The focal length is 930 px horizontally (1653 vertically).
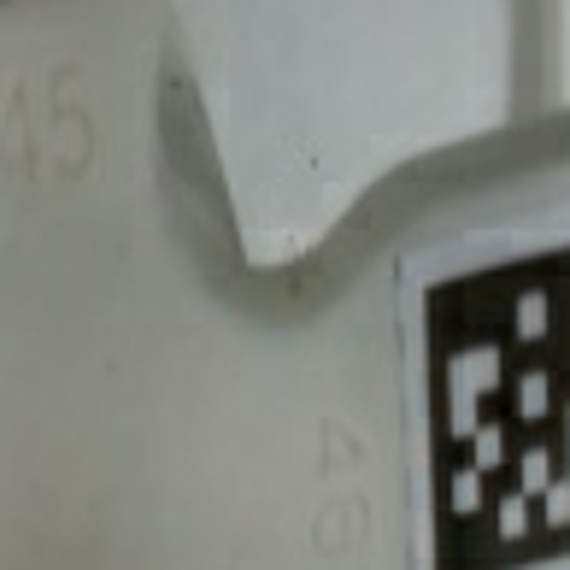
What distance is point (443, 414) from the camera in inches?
3.85

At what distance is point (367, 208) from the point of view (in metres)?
0.099

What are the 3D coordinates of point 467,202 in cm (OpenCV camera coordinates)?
(1.8, -0.5, 9.5)

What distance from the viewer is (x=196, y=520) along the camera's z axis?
9.6 cm

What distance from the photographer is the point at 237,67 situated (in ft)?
0.648

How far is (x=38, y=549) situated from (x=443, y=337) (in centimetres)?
4.3

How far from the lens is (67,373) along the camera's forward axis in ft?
0.300

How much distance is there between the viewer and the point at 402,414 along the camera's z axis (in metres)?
0.098

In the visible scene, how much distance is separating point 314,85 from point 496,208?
10.9 centimetres

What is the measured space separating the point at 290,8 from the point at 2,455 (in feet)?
0.386

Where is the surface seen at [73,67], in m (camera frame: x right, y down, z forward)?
(-0.020, -0.011, 0.086)

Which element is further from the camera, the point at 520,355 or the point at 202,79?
the point at 202,79

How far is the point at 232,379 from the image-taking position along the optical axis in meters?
0.094

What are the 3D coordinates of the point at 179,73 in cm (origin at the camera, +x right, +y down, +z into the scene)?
(-2.2, -2.5, 19.5)

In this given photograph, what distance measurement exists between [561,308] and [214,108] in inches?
4.41

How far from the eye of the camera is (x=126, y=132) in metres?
0.088

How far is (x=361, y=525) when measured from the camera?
0.099 meters

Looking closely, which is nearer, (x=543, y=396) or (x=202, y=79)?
(x=543, y=396)
